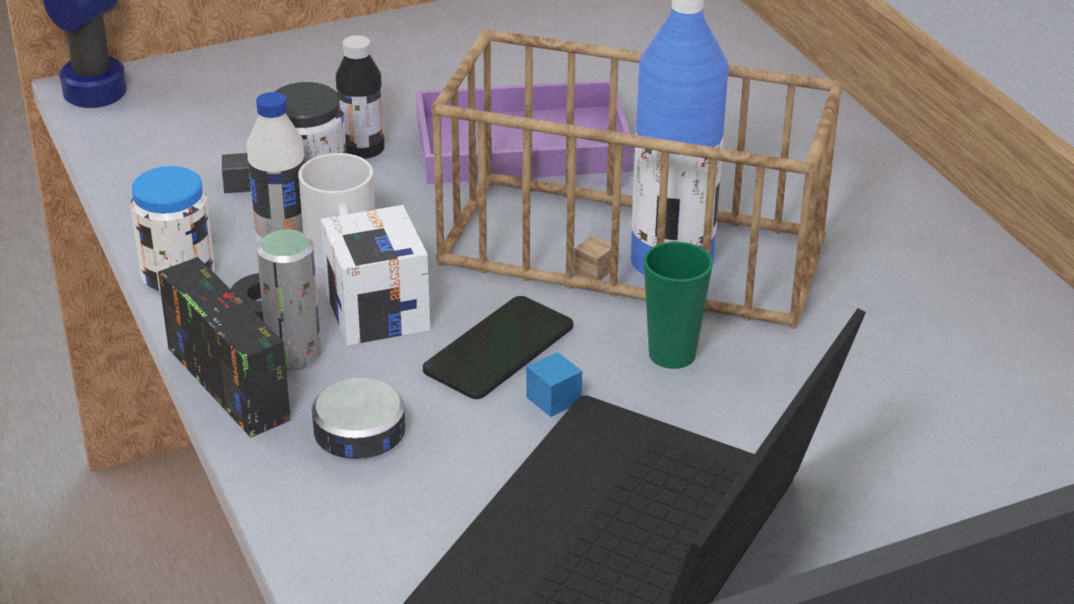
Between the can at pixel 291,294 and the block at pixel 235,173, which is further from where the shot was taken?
Looks like the block.

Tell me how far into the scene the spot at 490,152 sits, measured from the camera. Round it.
It's about 2.1 m away.

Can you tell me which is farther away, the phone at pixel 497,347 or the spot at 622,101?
That's the spot at 622,101.

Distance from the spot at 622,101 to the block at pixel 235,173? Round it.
0.5 m or so.

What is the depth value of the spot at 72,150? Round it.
Depth: 2.1 m.

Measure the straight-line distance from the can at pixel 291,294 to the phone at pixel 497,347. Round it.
Approximately 0.2 m.

